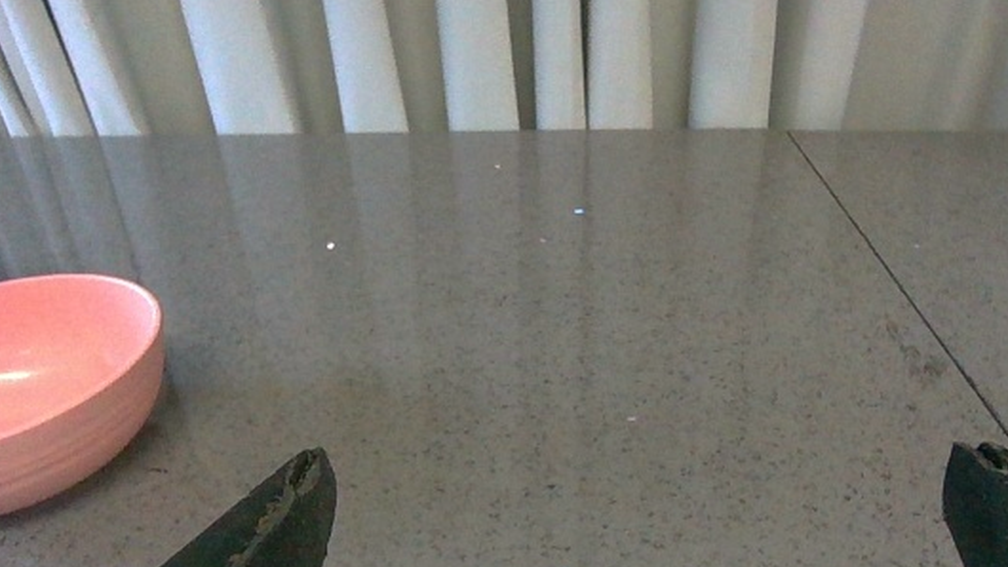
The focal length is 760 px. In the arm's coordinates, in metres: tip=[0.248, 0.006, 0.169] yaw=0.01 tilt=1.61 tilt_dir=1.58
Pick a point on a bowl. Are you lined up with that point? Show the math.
Bowl: pixel (33, 391)
Where the gripper would land if lowered straight down: below the image
Gap right in the image ≈ -0.268 m
Gap up in the image ≈ 0.224 m
Image right, in the arm's axes = (cos(yaw), sin(yaw)) = (cos(0.01), sin(0.01)) = (1.000, 0.010)
Image up, in the arm's axes = (-sin(yaw), cos(yaw)) = (-0.010, 1.000)
Move = gap right × image right + gap up × image up = -0.268 × (1.000, 0.010) + 0.224 × (-0.010, 1.000) = (-0.270, 0.221) m
New position = tip + move = (0.248, 0.006) + (-0.270, 0.221) = (-0.022, 0.227) m
Distance to move = √((-0.270)² + 0.221²) = 0.349 m
Lined up (within 0.02 m)? 0.349 ≥ 0.02, so no
